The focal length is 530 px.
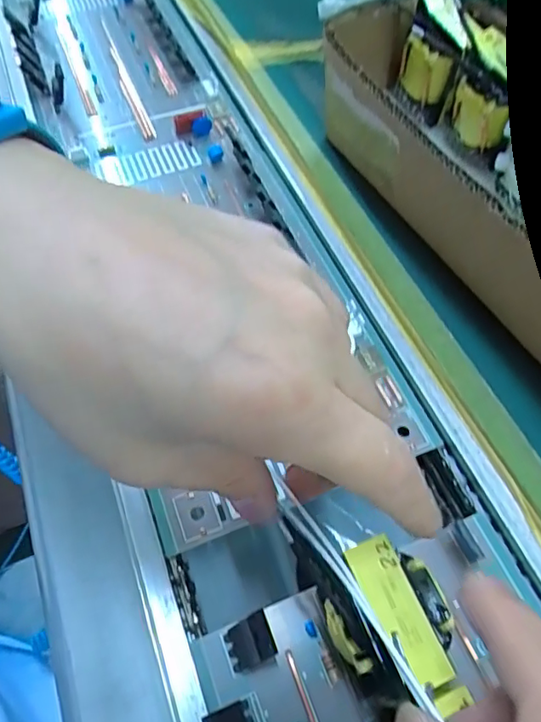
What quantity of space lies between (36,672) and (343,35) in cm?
42.2

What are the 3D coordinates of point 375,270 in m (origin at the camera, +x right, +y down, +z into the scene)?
(0.057, -0.049, 0.287)

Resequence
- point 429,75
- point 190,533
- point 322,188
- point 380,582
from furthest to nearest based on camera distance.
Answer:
point 322,188, point 429,75, point 190,533, point 380,582

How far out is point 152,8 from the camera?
1.394 ft

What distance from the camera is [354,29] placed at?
11.39 inches

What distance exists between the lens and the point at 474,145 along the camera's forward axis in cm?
28.0

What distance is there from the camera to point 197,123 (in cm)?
35.1

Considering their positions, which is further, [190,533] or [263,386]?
[190,533]

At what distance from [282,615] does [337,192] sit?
0.227 metres

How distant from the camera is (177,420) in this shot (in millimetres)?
115

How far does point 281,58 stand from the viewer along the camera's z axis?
394 millimetres

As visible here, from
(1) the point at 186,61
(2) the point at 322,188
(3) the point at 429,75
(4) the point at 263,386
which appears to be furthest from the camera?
(1) the point at 186,61

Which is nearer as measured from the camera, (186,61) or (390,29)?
(390,29)

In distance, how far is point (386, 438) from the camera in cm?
13.1

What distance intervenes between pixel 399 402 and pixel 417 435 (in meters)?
0.018

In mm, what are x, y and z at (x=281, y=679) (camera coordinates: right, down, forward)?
(4, 120, 199)

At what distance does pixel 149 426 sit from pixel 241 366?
1.02 inches

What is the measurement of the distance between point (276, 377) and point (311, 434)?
16 millimetres

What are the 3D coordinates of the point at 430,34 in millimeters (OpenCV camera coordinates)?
(81, -165, 268)

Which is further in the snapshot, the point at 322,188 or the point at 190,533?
the point at 322,188

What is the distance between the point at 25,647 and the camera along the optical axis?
0.340 meters

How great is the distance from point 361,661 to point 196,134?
0.325 meters

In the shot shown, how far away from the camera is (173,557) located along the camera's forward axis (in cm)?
22.1
